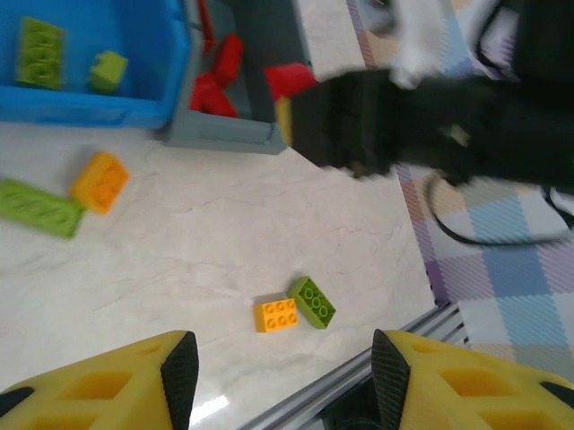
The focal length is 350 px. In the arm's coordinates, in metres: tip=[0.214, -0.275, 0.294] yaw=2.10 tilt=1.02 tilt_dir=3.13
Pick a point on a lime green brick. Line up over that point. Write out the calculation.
Lime green brick: pixel (40, 55)
Where the gripper would land: (71, 349)
Offset right in the picture ~ -0.074 m
Offset up in the picture ~ 0.245 m
Picture right, in the arm's axes = (cos(yaw), sin(yaw)) = (cos(2.10), sin(2.10)) = (-0.505, 0.863)
Picture up, in the arm's axes = (-sin(yaw), cos(yaw)) = (-0.863, -0.505)
Move = offset right * picture right + offset up * picture up = -0.074 * (-0.505, 0.863) + 0.245 * (-0.863, -0.505) = (-0.174, -0.188) m
Goal = tip + move = (0.214, -0.275) + (-0.174, -0.188) = (0.040, -0.463) m
Distance to move = sqrt((-0.174)**2 + (-0.188)**2) = 0.256 m
Lined up to begin with (within 0.02 m)? 0.256 >= 0.02, so no
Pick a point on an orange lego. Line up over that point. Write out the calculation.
Orange lego: pixel (104, 176)
Where the gripper would land: (71, 349)
Offset right in the picture ~ -0.006 m, ignoring height (the point only appears right of the landing spot because of the viewpoint)
Offset up in the picture ~ 0.146 m
Picture right, in the arm's axes = (cos(yaw), sin(yaw)) = (cos(2.10), sin(2.10)) = (-0.505, 0.863)
Picture up, in the arm's axes = (-sin(yaw), cos(yaw)) = (-0.863, -0.505)
Move = offset right * picture right + offset up * picture up = -0.006 * (-0.505, 0.863) + 0.146 * (-0.863, -0.505) = (-0.123, -0.079) m
Goal = tip + move = (0.214, -0.275) + (-0.123, -0.079) = (0.091, -0.354) m
Distance to move = sqrt((-0.123)**2 + (-0.079)**2) = 0.146 m
Lined up to begin with (within 0.02 m)? 0.146 >= 0.02, so no
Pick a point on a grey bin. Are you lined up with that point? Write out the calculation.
Grey bin: pixel (267, 24)
Where the gripper would land: (71, 349)
Offset right in the picture ~ 0.135 m
Offset up in the picture ~ 0.386 m
Picture right, in the arm's axes = (cos(yaw), sin(yaw)) = (cos(2.10), sin(2.10)) = (-0.505, 0.863)
Picture up, in the arm's axes = (-sin(yaw), cos(yaw)) = (-0.863, -0.505)
Move = offset right * picture right + offset up * picture up = 0.135 * (-0.505, 0.863) + 0.386 * (-0.863, -0.505) = (-0.401, -0.078) m
Goal = tip + move = (0.214, -0.275) + (-0.401, -0.078) = (-0.187, -0.353) m
Distance to move = sqrt((-0.401)**2 + (-0.078)**2) = 0.409 m
Lined up (within 0.02 m)? 0.409 >= 0.02, so no
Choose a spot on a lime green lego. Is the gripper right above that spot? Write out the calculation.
Lime green lego: pixel (317, 309)
Where the gripper would land: (71, 349)
Offset right in the picture ~ 0.266 m
Offset up in the picture ~ 0.047 m
Picture right, in the arm's axes = (cos(yaw), sin(yaw)) = (cos(2.10), sin(2.10)) = (-0.505, 0.863)
Picture up, in the arm's axes = (-sin(yaw), cos(yaw)) = (-0.863, -0.505)
Move = offset right * picture right + offset up * picture up = 0.266 * (-0.505, 0.863) + 0.047 * (-0.863, -0.505) = (-0.175, 0.206) m
Goal = tip + move = (0.214, -0.275) + (-0.175, 0.206) = (0.039, -0.069) m
Distance to move = sqrt((-0.175)**2 + 0.206**2) = 0.270 m
Lined up (within 0.02 m)? 0.270 >= 0.02, so no
